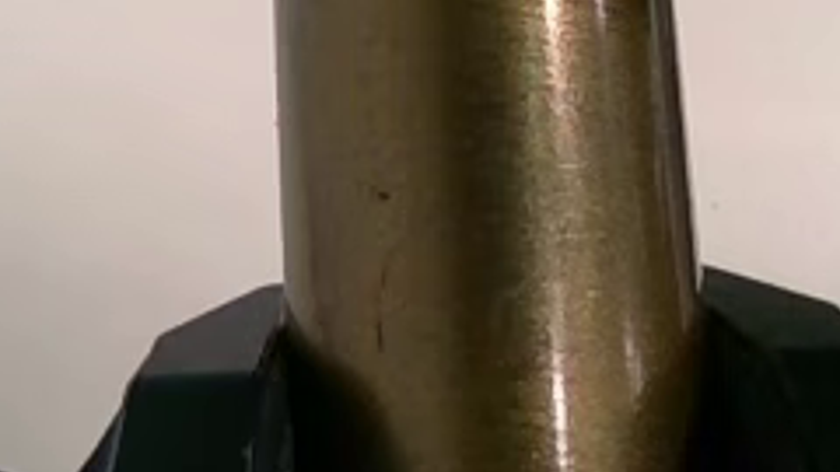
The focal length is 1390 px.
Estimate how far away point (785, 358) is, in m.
0.074
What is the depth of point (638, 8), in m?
0.084
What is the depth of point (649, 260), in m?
0.079
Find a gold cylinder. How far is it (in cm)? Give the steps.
Pixel: (484, 211)
Endpoints: (287, 308), (696, 292)
Size in pixels = √((696 - 287)² + (308 - 292)²) = 409 px
Real size ≈ 2.4 cm
Depth = focal length · real size / size in pixels = 1390 · 2.4 / 409 = 8.2 cm
